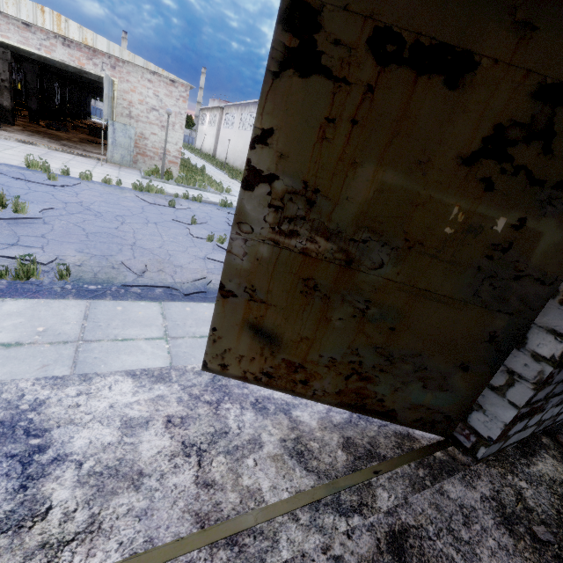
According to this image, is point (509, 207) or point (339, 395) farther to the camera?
point (339, 395)

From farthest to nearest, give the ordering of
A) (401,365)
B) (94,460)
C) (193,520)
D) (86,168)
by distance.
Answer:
(86,168)
(401,365)
(94,460)
(193,520)

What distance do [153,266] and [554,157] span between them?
19.2ft

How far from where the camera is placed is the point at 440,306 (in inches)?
99.3

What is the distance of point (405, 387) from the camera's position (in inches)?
113

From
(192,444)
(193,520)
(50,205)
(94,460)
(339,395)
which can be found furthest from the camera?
(50,205)

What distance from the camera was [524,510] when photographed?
2584mm

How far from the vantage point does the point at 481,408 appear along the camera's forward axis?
9.27 ft

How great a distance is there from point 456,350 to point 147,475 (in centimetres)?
282

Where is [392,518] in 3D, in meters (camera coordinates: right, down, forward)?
(0.86, 1.83, 2.17)

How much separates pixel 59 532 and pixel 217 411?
1.39 meters

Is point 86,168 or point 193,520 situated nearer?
point 193,520

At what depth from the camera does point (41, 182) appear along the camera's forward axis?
884 centimetres

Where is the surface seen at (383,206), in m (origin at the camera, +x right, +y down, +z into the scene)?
(0.82, -0.60, 2.24)

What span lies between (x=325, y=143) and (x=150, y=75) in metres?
17.5

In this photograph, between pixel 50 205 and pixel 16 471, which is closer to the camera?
pixel 16 471

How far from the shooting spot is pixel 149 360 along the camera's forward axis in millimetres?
3475

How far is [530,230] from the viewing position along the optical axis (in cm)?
223

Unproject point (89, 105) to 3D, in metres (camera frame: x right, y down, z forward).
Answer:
(-33.78, -31.00, 49.47)

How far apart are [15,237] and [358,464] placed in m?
6.78

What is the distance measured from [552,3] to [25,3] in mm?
18876

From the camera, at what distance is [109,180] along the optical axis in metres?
10.9

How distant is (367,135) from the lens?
2.07 meters
